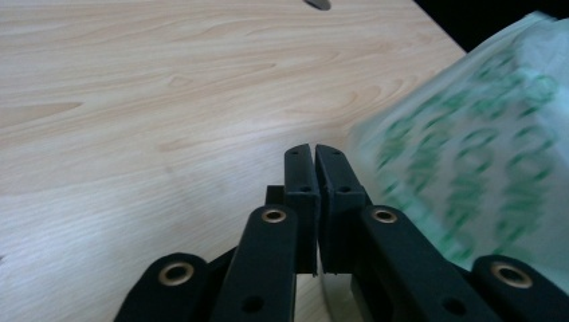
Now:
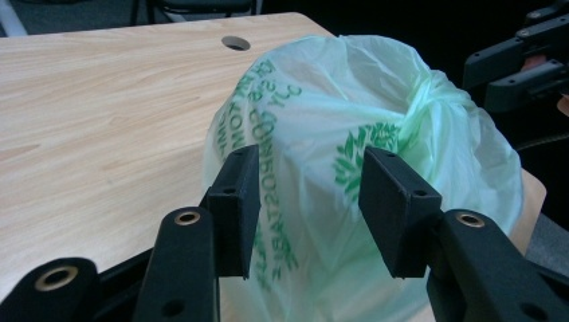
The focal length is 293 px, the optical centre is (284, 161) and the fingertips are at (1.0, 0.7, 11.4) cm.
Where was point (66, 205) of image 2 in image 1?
[115, 197]
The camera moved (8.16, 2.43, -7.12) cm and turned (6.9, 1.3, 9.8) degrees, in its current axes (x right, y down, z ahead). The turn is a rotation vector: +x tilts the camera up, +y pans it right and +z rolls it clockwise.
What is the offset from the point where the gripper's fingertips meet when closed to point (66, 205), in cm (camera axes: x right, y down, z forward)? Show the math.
Match in image 1: (115, 197)
Lens distortion: small
Corrected for the turn = (115, 197) rotated by (-6.9, -1.3, -9.8) degrees = (113, 264)
Shift in y = 264 − 205 = 59 px
Pixels from centre = 264 − 161 = 103 px
Depth = (focal length × move down − pixels from centre × move ahead) / shift = (293 × 2.43 − 103 × (-7.12)) / 59 = (711.99 − (-733.36)) / 59 = 1445.35 / 59 = 24.5 cm
Right of the camera ≈ -18.5 cm
Down from the camera ≈ 3.8 cm
Offset = (right, down, depth) − fingertips = (-18.5, 3.8, 24.5) − (1.0, 0.7, 11.4) = (-19.5, 3.1, 13.1) cm
Would closing now pinch that exact spot? no
